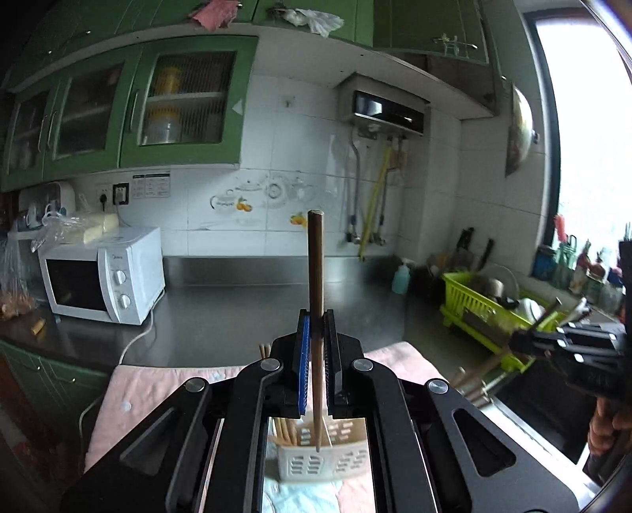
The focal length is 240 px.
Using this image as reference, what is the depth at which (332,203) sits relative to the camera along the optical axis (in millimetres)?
1045

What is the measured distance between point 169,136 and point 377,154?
34.16 inches

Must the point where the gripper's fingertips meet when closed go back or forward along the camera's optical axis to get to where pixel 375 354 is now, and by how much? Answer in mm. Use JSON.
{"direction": "forward", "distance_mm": 470}

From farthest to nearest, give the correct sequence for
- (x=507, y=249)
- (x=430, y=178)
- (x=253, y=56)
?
(x=430, y=178), (x=507, y=249), (x=253, y=56)

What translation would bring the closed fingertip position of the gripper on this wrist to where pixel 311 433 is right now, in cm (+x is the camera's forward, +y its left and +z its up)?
(13.2, 1.0, -20.4)

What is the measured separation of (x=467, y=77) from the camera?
802 millimetres

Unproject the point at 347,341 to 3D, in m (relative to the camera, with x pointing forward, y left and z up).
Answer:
(0.096, -0.012, -0.036)

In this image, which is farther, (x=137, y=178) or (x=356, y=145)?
(x=356, y=145)

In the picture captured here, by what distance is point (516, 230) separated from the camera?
75.8 cm

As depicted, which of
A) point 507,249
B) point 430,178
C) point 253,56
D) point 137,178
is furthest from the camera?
point 430,178

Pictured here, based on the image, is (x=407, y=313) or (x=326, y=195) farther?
(x=326, y=195)

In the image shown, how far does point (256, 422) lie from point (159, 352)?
24.72 inches

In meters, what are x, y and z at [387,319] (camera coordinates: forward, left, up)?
(0.824, -0.244, -0.231)

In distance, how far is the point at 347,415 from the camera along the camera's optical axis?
0.225 ft

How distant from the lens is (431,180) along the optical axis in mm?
987

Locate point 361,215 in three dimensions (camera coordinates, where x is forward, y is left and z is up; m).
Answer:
(1.093, -0.196, 0.182)

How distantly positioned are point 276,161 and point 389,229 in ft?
2.039

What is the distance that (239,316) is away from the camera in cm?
75.4

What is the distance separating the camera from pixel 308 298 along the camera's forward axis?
93.8cm

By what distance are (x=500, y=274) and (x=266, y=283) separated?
3.149ft

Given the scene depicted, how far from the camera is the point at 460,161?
1007 mm

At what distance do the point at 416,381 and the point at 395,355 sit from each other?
0.361 feet

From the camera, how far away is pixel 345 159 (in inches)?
39.40

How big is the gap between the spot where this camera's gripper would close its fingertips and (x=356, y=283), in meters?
1.027

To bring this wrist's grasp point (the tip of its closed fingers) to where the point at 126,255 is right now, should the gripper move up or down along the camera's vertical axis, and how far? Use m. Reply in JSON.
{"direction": "up", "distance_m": 0.032}

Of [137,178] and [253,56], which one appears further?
[137,178]

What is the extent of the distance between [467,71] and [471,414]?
1.415m
